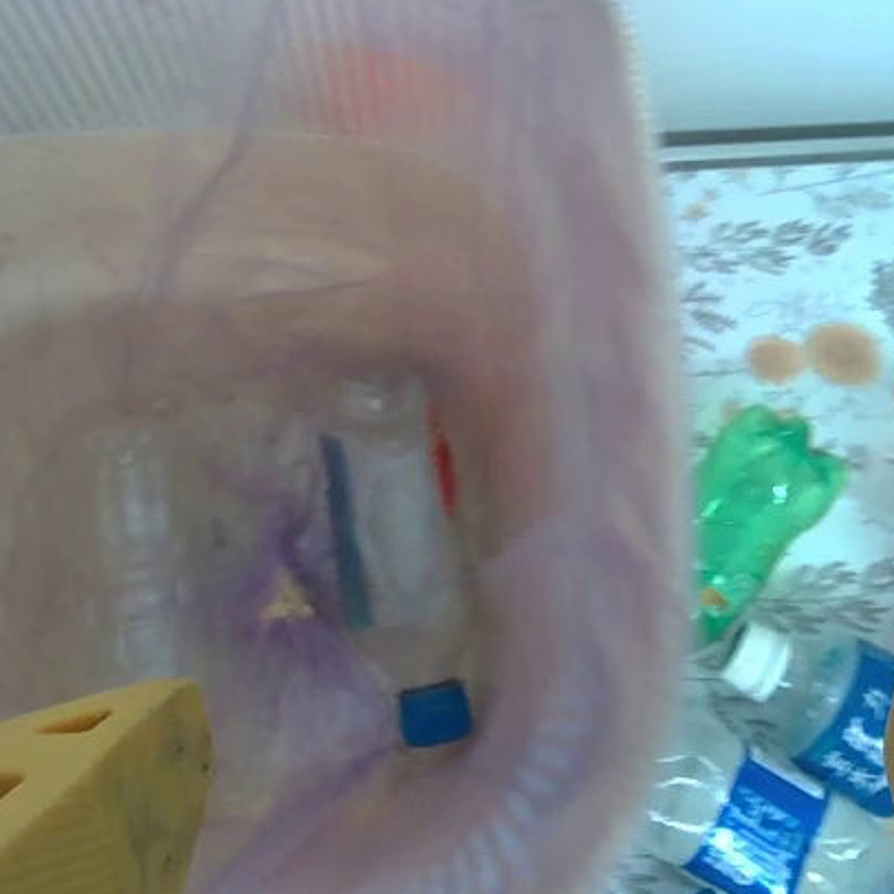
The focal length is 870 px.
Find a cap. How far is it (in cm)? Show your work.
Pixel: (434, 714)
Endpoints: (399, 723), (469, 706)
Span in the image = sqrt((469 - 399)**2 + (723 - 706)**2) = 72 px
True span ~ 3.1 cm
Distance from the camera = focal length * true span / span in the image = 870 * 3.1 / 72 = 37.5 cm
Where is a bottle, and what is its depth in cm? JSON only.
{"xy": [826, 696], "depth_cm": 36.0}
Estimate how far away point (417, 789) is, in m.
0.353
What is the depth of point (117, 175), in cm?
27.9
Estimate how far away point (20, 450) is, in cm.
34.8
